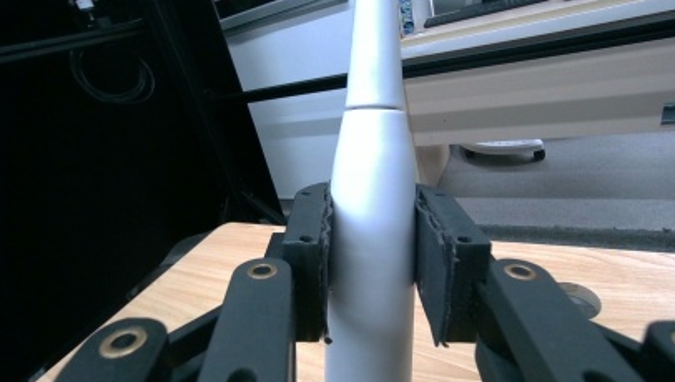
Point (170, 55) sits 128.9 cm from the camera.
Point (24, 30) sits 101.0 cm from the camera.
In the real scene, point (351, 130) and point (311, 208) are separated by 2.4 cm, point to point.
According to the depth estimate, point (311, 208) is 9.0 cm from the camera.
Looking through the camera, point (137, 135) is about 128.2 cm away.
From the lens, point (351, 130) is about 9.6 cm away.
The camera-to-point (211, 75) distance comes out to 139.6 cm.
